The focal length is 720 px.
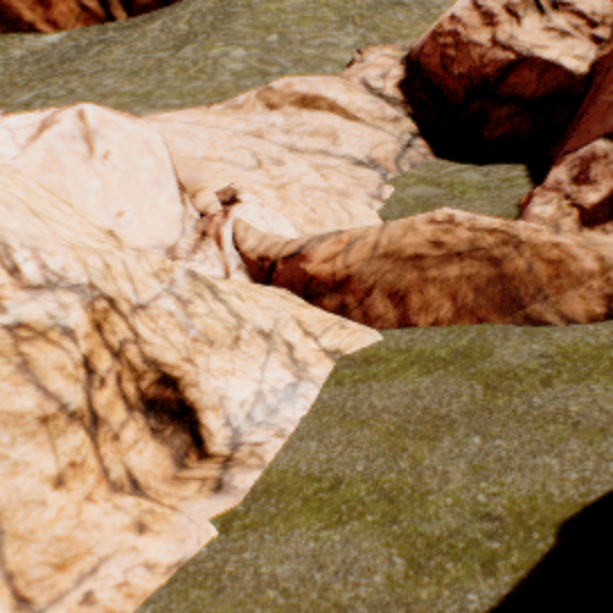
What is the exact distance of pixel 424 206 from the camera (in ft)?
57.1

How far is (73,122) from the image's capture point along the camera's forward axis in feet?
45.3

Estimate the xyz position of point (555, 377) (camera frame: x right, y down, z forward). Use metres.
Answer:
(3.24, 0.90, 9.10)

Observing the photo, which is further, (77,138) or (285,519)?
(77,138)

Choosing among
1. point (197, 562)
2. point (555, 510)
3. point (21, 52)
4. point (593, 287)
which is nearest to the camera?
point (555, 510)

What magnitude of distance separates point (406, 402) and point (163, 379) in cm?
316

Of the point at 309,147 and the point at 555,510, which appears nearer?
the point at 555,510

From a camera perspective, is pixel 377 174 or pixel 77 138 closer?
pixel 77 138

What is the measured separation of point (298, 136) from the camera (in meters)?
20.4

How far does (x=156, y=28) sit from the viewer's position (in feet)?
120

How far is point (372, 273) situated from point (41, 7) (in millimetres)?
38157

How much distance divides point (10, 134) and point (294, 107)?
9.97m

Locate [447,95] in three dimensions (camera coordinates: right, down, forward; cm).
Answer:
(438, -648, 2155)

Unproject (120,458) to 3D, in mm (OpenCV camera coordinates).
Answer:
(-2040, 1686, 8351)

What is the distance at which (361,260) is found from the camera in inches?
488

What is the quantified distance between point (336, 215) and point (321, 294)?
14.7 ft

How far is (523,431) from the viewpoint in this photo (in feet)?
27.3

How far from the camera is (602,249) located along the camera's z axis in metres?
10.7

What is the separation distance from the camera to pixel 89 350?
795cm

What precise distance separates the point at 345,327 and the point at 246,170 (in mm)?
7593

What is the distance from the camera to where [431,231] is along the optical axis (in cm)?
1217

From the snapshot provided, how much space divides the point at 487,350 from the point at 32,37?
133ft

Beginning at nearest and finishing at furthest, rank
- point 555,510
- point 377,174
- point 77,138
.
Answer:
point 555,510 → point 77,138 → point 377,174
